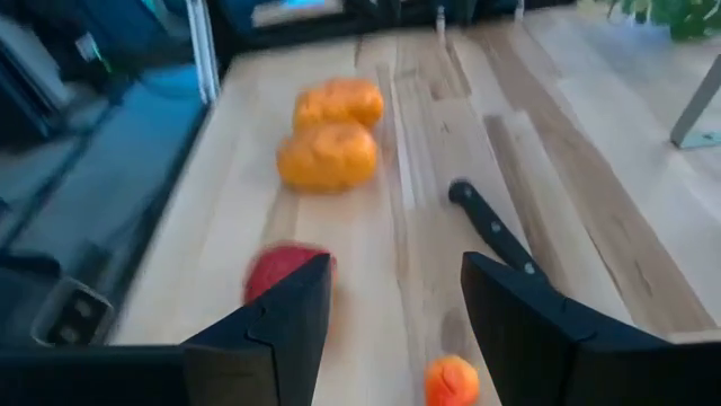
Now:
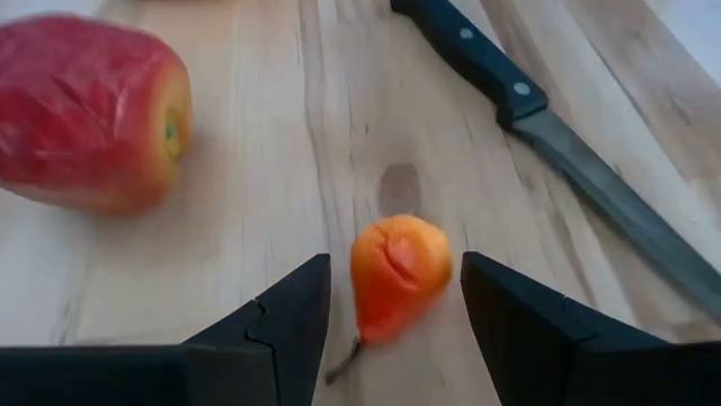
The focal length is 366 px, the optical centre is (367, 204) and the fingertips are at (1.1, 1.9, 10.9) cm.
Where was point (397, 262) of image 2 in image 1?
[449, 384]
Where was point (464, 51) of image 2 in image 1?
[493, 239]
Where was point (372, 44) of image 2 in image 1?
[437, 227]
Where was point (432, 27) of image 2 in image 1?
[474, 218]
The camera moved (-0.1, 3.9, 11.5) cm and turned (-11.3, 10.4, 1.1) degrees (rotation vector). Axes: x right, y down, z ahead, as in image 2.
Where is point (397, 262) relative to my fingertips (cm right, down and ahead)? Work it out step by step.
In image 1: (449, 384)
Lens distortion: small
Corrected for the turn = (449, 384) rotated by (11.3, -10.4, -1.1) degrees = (380, 297)
Shift in y = 297 - 262 = 35 px
Pixels from centre = 297 - 204 = 93 px
Depth = (focal length * move down - pixels from centre * move ahead) / shift = (366 * 3.9 - 93 * 11.5) / 35 = (1427.4 - 1069.5) / 35 = 357.9 / 35 = 10.2 cm
Right of the camera = (x - centre x) * depth / focal length = (397 - 367) * 10.2 / 366 = 0.8 cm
Down from the camera = (y - centre y) * depth / focal length = (262 - 204) * 10.2 / 366 = 1.6 cm
From the fingertips = (right, down, depth) - fingertips = (0.8, 1.6, 10.2) - (1.1, 1.9, 10.9) = (-0.3, -0.3, -0.7) cm
Between the fingers? yes
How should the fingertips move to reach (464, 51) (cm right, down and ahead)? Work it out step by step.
In image 1: (493, 239)
Lens distortion: small
Corrected for the turn = (493, 239) rotated by (11.3, -10.4, -1.1) degrees = (422, 165)
Shift in y = 165 - 51 = 114 px
Pixels from centre = 165 - 204 = -39 px
Depth = (focal length * move down - pixels from centre * move ahead) / shift = (366 * 3.9 - (-39) * 11.5) / 114 = (1427.4 - (-448.5)) / 114 = 1875.9 / 114 = 16.5 cm
Right of the camera = (x - centre x) * depth / focal length = (464 - 367) * 16.5 / 366 = 4.4 cm
Down from the camera = (y - centre y) * depth / focal length = (51 - 204) * 16.5 / 366 = -6.9 cm
From the fingertips = (right, down, depth) - fingertips = (4.4, -6.9, 16.5) - (1.1, 1.9, 10.9) = (3.3, -8.8, 5.6) cm
Between the fingers? no
